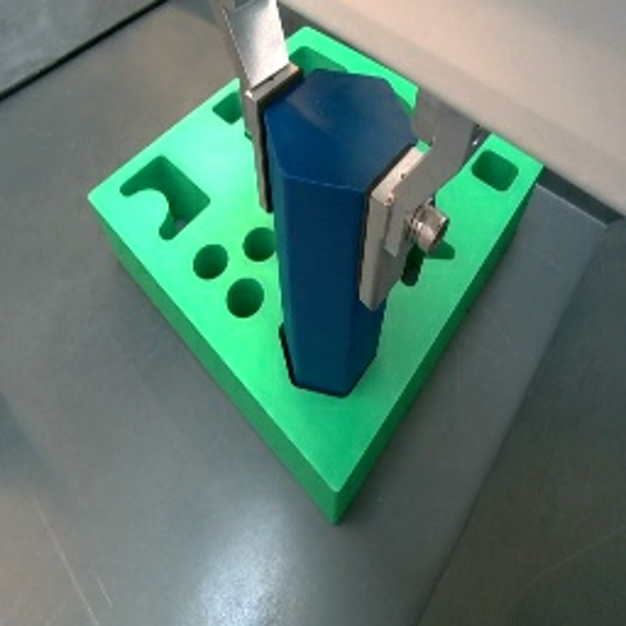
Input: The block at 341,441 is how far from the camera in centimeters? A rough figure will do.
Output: ~18 cm
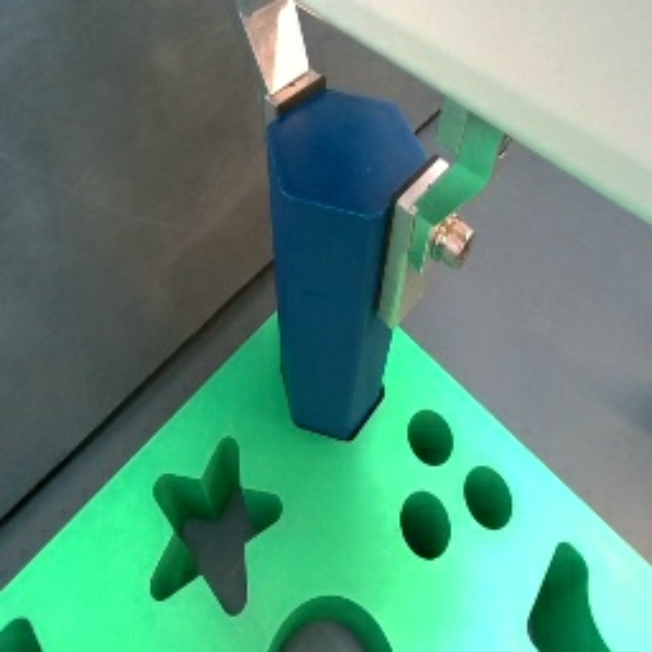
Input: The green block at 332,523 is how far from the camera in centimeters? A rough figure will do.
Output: ~17 cm
